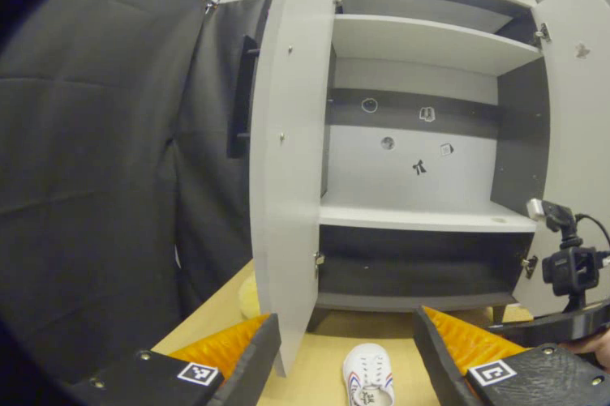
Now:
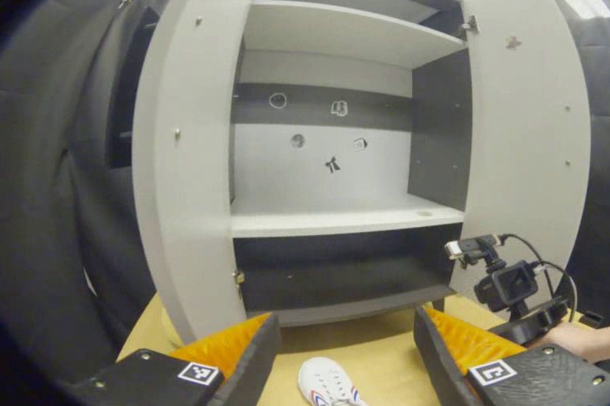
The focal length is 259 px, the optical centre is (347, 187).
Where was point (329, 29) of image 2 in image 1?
[411, 40]
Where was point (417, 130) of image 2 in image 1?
[502, 137]
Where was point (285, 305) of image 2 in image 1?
[356, 291]
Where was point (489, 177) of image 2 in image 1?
[561, 188]
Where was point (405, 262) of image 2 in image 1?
[476, 267]
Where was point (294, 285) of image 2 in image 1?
[367, 275]
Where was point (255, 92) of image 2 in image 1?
[349, 97]
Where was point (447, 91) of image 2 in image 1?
[528, 100]
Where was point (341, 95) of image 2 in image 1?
[428, 101]
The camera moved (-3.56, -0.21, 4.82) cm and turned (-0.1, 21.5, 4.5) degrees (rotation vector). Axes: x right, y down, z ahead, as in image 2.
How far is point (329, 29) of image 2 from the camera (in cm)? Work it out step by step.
Match in image 1: (411, 40)
Lens distortion: too large to triangulate
Depth by eye ≈ 48.4 cm
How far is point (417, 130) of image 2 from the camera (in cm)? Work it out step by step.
Match in image 1: (502, 137)
Lens distortion: too large to triangulate
Depth by eye ≈ 75.3 cm
